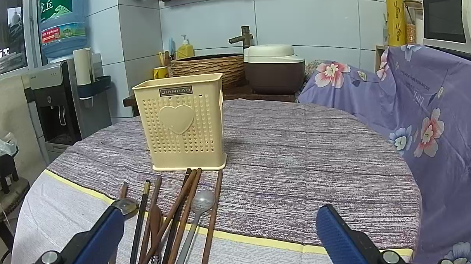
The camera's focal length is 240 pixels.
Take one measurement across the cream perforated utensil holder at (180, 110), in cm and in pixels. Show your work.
Actual size ≈ 13.4 cm
Opposite edges: (143, 125), (222, 121)
Size in the image = √((222 - 143)² + (125 - 121)²) = 79 px
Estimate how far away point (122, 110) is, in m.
1.20
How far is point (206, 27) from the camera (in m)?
1.29
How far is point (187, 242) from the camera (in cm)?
25.2
